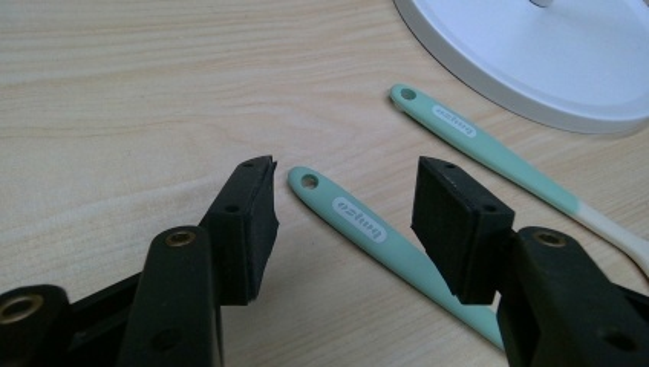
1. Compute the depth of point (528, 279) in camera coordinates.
64 millimetres
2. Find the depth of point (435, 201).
92 millimetres
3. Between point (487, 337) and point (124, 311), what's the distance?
120 millimetres
